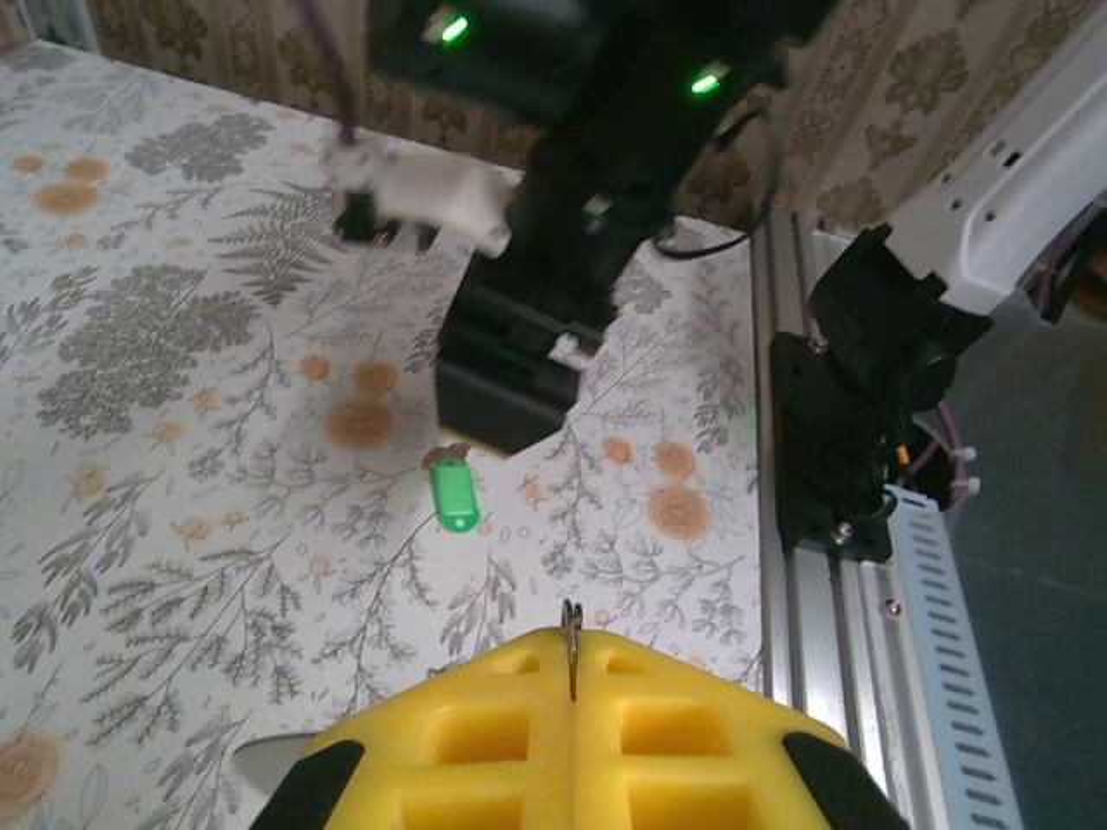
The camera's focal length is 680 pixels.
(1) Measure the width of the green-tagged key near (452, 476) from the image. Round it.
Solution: About 2 cm
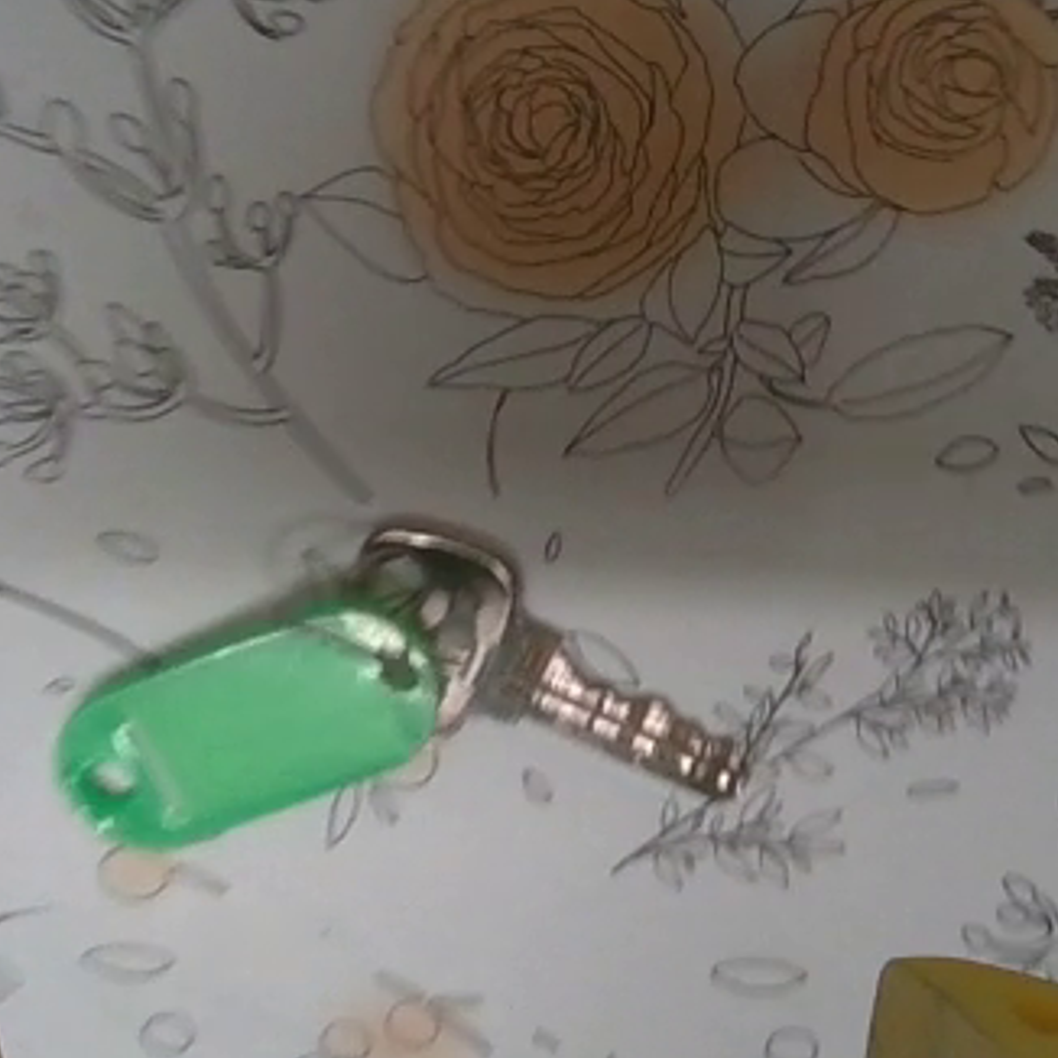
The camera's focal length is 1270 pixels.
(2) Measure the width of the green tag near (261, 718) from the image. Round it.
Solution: About 2 cm
